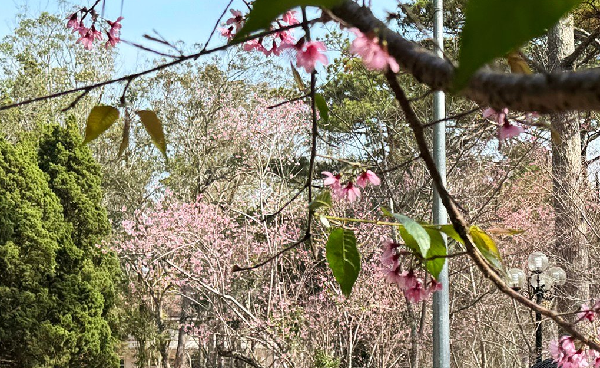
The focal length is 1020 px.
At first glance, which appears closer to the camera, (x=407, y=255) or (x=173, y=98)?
(x=407, y=255)

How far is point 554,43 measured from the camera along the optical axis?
1626 cm

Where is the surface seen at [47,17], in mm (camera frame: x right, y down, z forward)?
(-9842, -6453, 40642)

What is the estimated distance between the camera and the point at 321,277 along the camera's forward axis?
23410 millimetres

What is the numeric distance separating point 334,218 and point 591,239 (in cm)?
1338

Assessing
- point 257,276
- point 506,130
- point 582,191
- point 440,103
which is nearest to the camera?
point 506,130

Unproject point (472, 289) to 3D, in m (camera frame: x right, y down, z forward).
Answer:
(3.10, 1.89, 18.31)

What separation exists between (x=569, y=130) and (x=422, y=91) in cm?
694

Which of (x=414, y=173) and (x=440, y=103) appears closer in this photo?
(x=440, y=103)

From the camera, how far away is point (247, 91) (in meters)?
34.8

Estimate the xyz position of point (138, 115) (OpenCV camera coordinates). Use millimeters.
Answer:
(-266, -112, 1696)

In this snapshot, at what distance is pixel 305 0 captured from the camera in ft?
1.88

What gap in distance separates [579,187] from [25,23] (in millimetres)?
30158

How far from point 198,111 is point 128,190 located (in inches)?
224

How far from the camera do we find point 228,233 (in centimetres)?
2561

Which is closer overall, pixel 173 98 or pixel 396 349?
pixel 396 349

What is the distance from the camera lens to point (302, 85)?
2034mm

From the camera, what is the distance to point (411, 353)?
58.3 feet

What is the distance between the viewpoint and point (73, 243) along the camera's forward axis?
98.1 feet

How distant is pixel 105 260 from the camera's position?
32.1 metres

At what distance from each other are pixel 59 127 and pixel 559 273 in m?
24.7

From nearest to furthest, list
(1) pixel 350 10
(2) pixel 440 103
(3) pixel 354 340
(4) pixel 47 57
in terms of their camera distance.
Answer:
(1) pixel 350 10, (2) pixel 440 103, (3) pixel 354 340, (4) pixel 47 57

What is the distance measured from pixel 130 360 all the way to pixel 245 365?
3424cm
